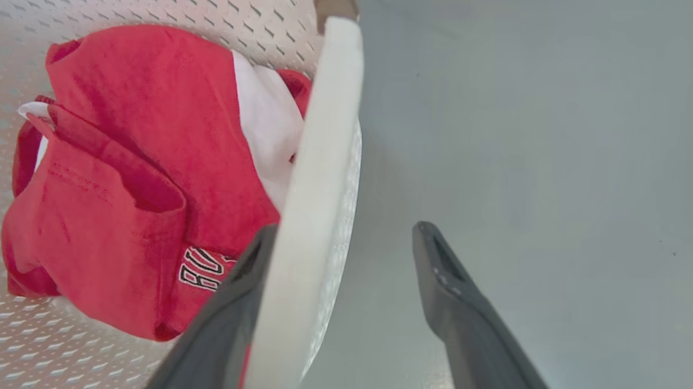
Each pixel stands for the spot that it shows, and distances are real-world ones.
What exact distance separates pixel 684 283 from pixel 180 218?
0.28 m

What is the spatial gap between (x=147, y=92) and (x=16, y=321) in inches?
7.56

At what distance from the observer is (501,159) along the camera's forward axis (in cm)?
22.1

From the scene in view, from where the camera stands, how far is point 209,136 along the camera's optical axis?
0.17 m

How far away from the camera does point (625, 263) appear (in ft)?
0.67

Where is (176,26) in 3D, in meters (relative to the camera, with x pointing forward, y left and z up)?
(0.175, 0.091, 0.090)

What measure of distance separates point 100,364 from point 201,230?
0.410 ft

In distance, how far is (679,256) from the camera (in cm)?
19.7

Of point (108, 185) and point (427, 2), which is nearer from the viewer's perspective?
point (108, 185)

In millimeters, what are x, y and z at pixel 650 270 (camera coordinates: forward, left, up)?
(201, -180, -45)

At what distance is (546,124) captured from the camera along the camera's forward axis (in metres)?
0.21

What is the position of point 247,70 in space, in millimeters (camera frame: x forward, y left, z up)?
(168, 50, 63)

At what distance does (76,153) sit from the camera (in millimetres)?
173

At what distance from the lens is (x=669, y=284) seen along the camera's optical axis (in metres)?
0.20

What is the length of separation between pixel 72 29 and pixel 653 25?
0.36 meters

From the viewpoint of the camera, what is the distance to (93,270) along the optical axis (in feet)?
0.58

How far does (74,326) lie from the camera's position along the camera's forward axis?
0.749 feet

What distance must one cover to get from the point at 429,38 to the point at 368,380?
23.4 cm

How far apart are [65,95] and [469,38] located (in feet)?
0.82

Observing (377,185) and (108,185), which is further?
(377,185)
